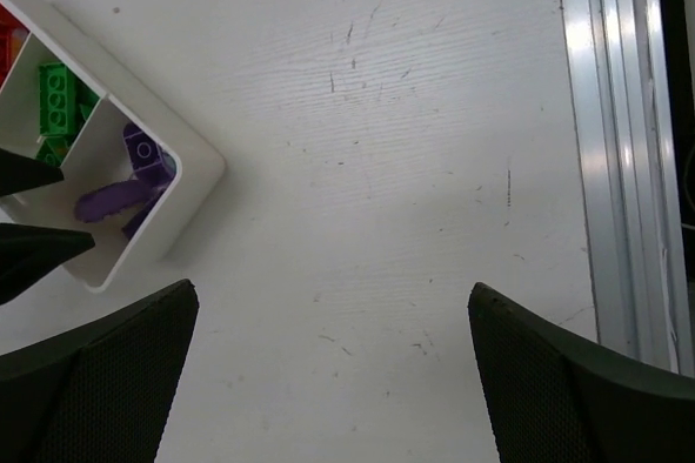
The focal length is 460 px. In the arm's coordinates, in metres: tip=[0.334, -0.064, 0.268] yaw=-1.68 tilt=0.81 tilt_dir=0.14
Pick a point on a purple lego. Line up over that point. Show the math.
Purple lego: at (119, 196)
Where the gripper would land: (418, 226)
Offset right in the image ≈ -0.260 m
Offset up in the image ≈ 0.024 m
Image right, in the arm's axes = (cos(yaw), sin(yaw)) = (cos(-1.68), sin(-1.68)) = (-0.109, -0.994)
Image up, in the arm's axes = (-sin(yaw), cos(yaw)) = (0.994, -0.109)
Move = offset right × image right + offset up × image up = -0.260 × (-0.109, -0.994) + 0.024 × (0.994, -0.109) = (0.052, 0.256) m
New position = tip + move = (0.334, -0.064) + (0.052, 0.256) = (0.386, 0.192) m
Length of the move = √(0.052² + 0.256²) = 0.261 m
Lined up to begin with (within 0.02 m)? 0.261 ≥ 0.02, so no
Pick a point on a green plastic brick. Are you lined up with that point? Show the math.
Green plastic brick: at (57, 79)
Where the gripper would land: (418, 226)
Offset right in the image ≈ -0.325 m
Offset up in the image ≈ 0.130 m
Image right, in the arm's axes = (cos(yaw), sin(yaw)) = (cos(-1.68), sin(-1.68)) = (-0.109, -0.994)
Image up, in the arm's axes = (-sin(yaw), cos(yaw)) = (0.994, -0.109)
Move = offset right × image right + offset up × image up = -0.325 × (-0.109, -0.994) + 0.130 × (0.994, -0.109) = (0.165, 0.309) m
New position = tip + move = (0.334, -0.064) + (0.165, 0.309) = (0.499, 0.245) m
Length of the move = √(0.165² + 0.309²) = 0.350 m
Lined up (within 0.02 m)? 0.350 ≥ 0.02, so no
